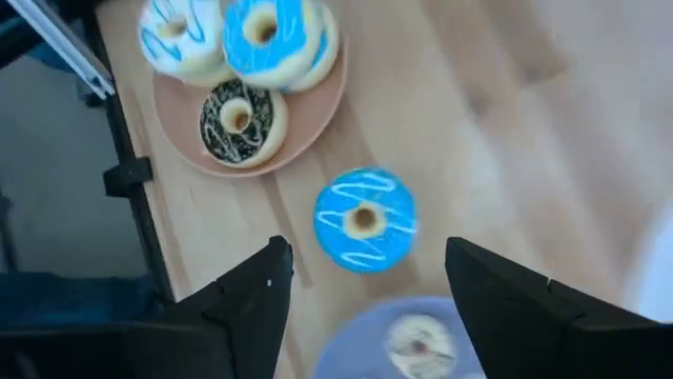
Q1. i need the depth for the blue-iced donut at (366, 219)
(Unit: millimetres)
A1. 267 millimetres.

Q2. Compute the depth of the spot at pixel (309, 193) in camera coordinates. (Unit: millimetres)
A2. 305 millimetres.

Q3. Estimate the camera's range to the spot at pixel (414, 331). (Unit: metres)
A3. 0.255 metres.

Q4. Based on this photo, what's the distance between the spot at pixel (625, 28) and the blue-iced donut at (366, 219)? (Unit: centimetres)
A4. 23.7 centimetres.

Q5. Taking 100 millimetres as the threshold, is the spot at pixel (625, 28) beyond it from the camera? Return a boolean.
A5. True

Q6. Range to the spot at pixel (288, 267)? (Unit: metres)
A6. 0.098 metres.

